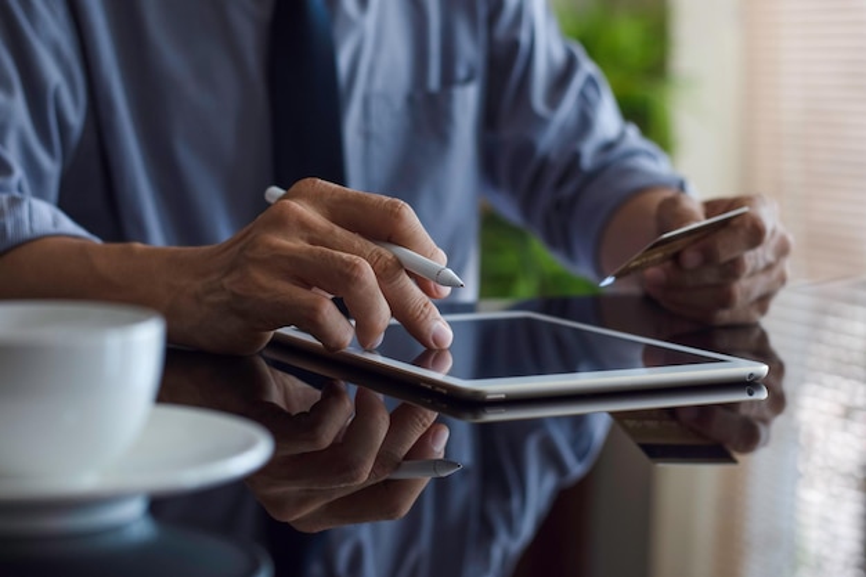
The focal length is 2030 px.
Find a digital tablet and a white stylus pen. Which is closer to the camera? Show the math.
Digital tablet: pixel (508, 408), depth ≈ 87.6 cm
White stylus pen: pixel (400, 255), depth ≈ 96.4 cm
Depths: 87.6 < 96.4
Answer: digital tablet
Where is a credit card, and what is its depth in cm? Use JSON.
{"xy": [671, 244], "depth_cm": 110.7}
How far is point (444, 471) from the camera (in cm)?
77.7
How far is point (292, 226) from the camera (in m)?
0.987
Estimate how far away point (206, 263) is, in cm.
102.2
